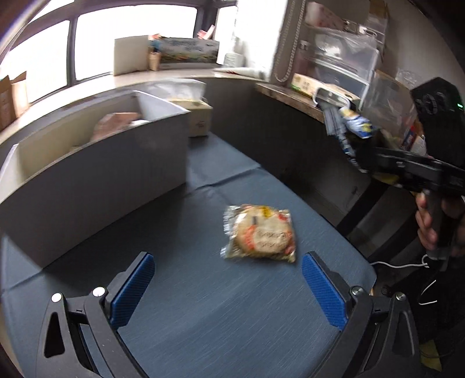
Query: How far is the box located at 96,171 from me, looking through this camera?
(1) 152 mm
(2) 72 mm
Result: (1) 152 mm
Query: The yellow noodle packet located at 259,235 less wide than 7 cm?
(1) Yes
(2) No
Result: (2) No
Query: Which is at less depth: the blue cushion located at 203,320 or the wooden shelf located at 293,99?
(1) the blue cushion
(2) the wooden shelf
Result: (1) the blue cushion
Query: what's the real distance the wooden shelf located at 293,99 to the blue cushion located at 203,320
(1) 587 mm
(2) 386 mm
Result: (1) 587 mm
